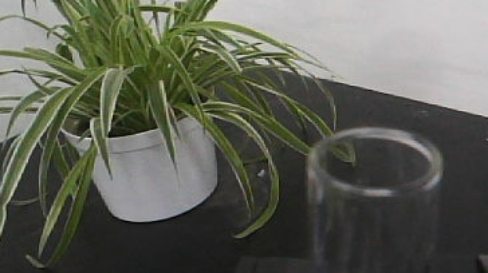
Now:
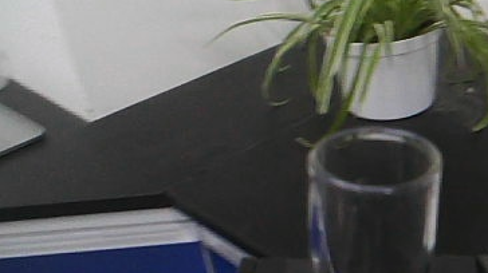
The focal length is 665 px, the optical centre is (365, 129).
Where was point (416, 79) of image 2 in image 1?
[179, 171]
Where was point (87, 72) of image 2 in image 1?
out of view
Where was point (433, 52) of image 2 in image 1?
[200, 137]
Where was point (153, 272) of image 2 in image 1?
out of view
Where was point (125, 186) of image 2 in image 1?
out of view
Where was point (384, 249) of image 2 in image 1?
moved
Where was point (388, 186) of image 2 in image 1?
moved
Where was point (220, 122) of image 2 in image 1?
out of view
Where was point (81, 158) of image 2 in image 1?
out of view
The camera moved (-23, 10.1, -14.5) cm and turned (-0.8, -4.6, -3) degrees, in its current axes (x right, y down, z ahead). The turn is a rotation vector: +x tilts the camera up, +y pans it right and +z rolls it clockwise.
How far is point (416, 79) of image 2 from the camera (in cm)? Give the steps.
In image 1: (179, 171)
Lens distortion: small
Without the rotation = (179, 171) rotated by (0.8, 4.6, 3) degrees = (234, 153)
Disparity in x = 234 - 416 = -182 px
Pixels from centre = 234 - 365 = -131 px
Depth = (focal length × move right - pixels from centre × move ahead) / disparity = (665 × (-23) - (-131) × (-14.5)) / (-182) = (-15295 - 1899.5) / (-182) = -17194.5 / (-182) = 94.5 cm
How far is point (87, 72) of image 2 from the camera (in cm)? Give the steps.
In image 1: out of view, so can't triangulate
Estimated depth ≈ 103.7 cm
